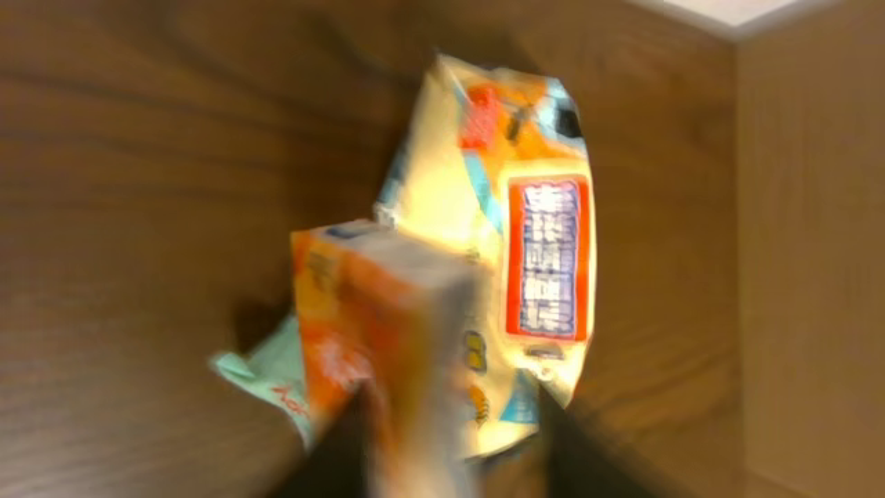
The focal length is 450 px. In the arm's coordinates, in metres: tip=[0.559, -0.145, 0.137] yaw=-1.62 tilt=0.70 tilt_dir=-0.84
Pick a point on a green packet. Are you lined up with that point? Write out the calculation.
Green packet: at (266, 374)
Going straight down, the gripper lands at: (290, 330)
Offset right in the image ≈ -0.017 m
Offset up in the image ≈ -0.012 m
Image right, in the arm's axes = (cos(yaw), sin(yaw)) = (cos(-1.62), sin(-1.62)) = (-0.049, -0.999)
Image up, in the arm's axes = (-sin(yaw), cos(yaw)) = (0.999, -0.049)
Move = offset right × image right + offset up × image up = -0.017 × (-0.049, -0.999) + (-0.012) × (0.999, -0.049) = (-0.011, 0.018) m
Goal = tip + move = (0.559, -0.145) + (-0.011, 0.018) = (0.548, -0.127) m
Length of the move = √((-0.011)² + 0.018²) = 0.021 m
Lined up (within 0.02 m)? 0.021 ≥ 0.02, so no
